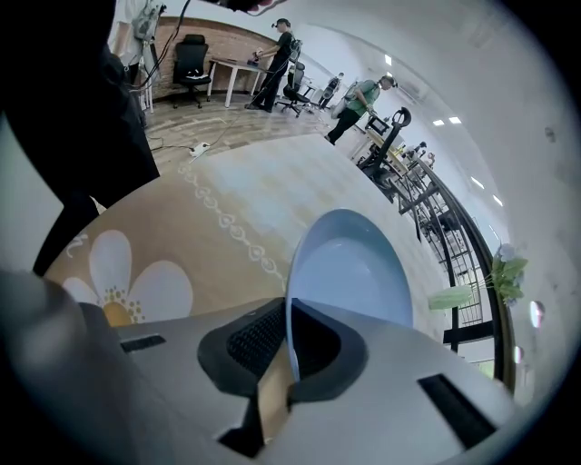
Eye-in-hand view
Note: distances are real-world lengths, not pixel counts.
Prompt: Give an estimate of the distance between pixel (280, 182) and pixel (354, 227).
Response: approx. 129 mm

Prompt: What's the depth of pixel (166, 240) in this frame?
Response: approx. 109 mm

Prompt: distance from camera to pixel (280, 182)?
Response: approx. 205 mm

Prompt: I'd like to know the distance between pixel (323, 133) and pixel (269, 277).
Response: approx. 3527 mm

